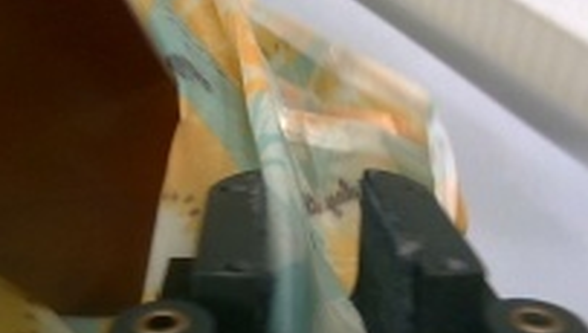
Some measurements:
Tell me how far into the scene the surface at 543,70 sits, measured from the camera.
0.222 meters

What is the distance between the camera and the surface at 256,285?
0.075 meters

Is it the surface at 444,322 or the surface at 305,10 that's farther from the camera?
The surface at 305,10

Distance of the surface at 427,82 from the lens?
0.246 meters

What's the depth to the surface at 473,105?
0.235 meters

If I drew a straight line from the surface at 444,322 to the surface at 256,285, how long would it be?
0.023 meters

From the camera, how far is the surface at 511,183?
0.213 meters

